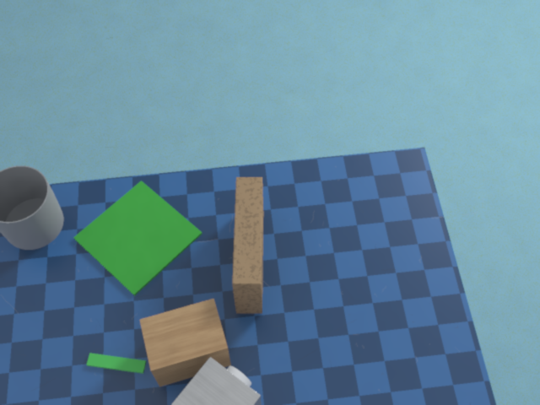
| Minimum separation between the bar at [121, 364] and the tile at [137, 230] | 70 mm |
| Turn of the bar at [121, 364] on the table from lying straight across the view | 8 deg |
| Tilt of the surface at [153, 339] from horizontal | 0 deg |
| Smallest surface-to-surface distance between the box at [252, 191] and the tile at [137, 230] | 43 mm |
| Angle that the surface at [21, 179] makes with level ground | 89 deg |
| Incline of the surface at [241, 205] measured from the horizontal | 0 deg |
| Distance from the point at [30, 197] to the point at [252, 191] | 280 mm |
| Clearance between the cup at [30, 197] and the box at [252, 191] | 205 mm |
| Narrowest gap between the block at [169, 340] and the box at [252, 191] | 21 mm |
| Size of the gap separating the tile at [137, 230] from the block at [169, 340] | 53 mm |
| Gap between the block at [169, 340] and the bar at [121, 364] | 8 mm |
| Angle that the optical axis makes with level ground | 60 deg |
